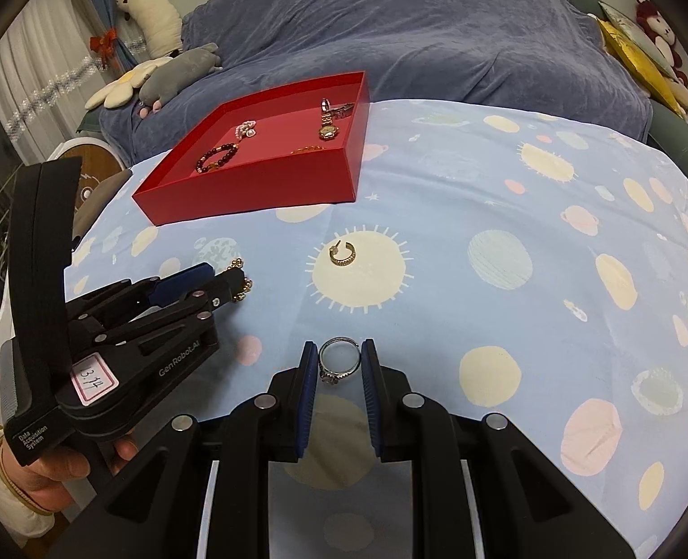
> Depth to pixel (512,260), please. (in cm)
It's roughly 15.8 centimetres from the lens.
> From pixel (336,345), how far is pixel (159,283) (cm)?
Best guess: 12.4 centimetres.
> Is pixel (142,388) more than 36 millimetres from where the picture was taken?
yep
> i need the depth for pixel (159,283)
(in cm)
Maybe 15.6 centimetres.
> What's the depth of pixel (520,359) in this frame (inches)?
4.8 inches.
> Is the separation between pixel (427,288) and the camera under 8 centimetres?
nope
